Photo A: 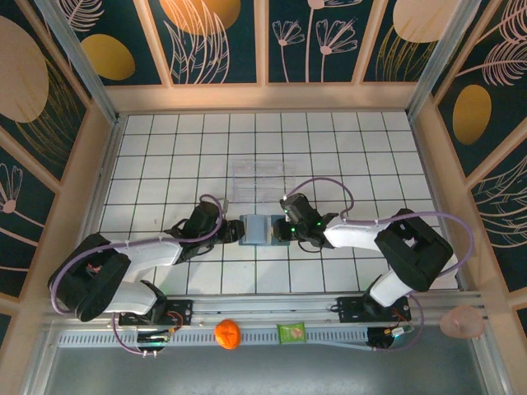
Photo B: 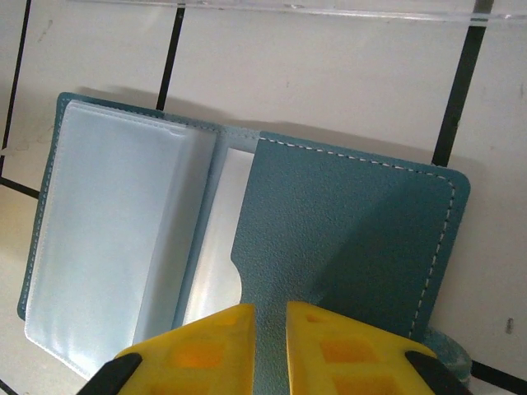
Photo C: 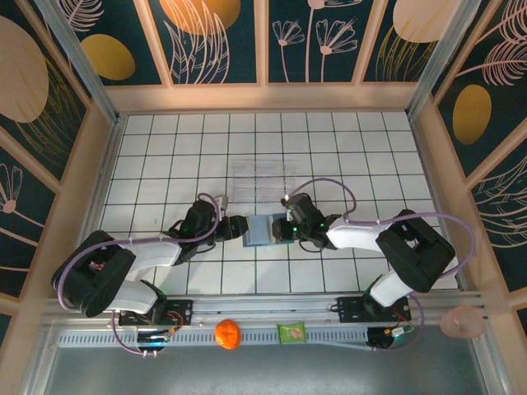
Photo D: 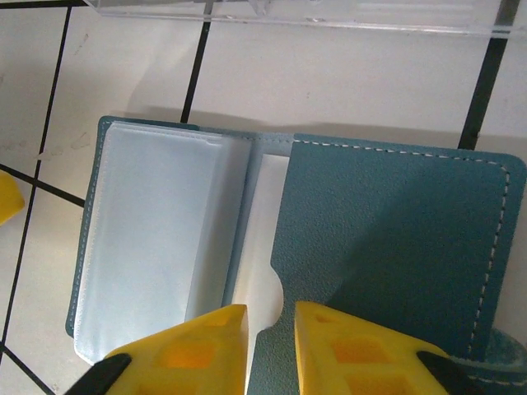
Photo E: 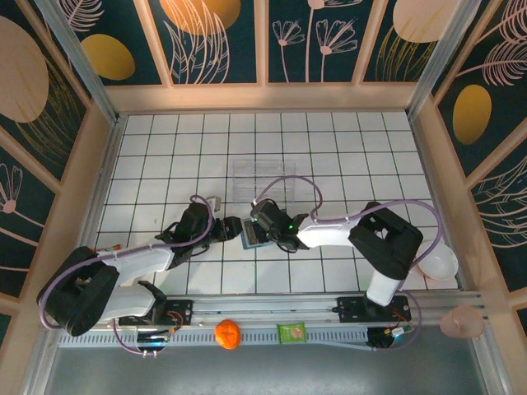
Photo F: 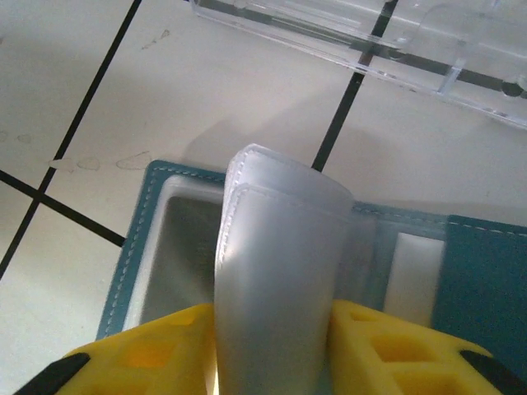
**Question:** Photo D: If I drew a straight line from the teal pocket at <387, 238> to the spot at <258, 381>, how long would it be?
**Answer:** About 59 mm

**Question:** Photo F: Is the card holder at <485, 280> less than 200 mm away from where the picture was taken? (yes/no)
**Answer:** Yes

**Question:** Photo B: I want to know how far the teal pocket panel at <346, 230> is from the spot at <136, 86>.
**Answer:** About 102 mm

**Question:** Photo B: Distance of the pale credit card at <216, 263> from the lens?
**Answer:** About 107 mm

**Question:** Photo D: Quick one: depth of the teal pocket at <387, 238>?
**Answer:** About 85 mm

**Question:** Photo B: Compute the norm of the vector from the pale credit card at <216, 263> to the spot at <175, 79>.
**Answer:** About 71 mm

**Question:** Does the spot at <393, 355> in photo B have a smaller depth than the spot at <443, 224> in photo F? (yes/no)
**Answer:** Yes

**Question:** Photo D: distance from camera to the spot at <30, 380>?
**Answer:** About 175 mm

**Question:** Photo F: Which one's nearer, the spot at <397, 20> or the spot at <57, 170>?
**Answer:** The spot at <397, 20>

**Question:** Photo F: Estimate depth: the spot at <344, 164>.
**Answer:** About 109 mm

